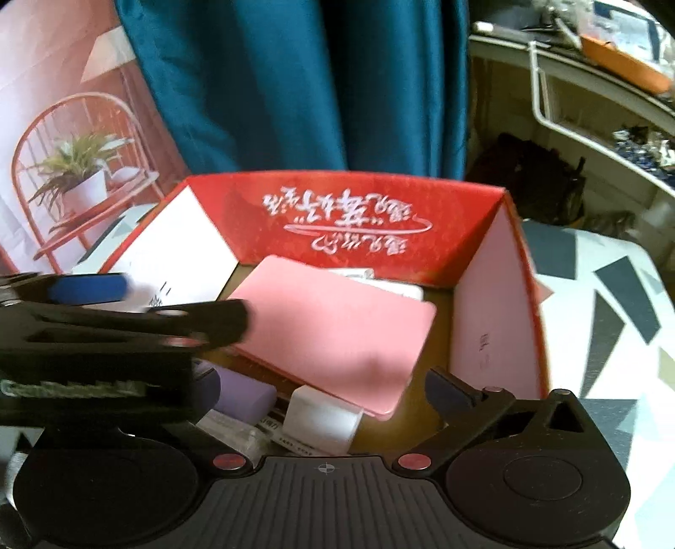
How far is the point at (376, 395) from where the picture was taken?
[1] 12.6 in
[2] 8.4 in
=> 2
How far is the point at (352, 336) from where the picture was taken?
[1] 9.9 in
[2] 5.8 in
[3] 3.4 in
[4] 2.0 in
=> 1
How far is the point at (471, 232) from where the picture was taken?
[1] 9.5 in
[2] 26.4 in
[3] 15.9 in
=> 1
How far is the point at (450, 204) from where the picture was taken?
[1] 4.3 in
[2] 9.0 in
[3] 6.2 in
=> 2
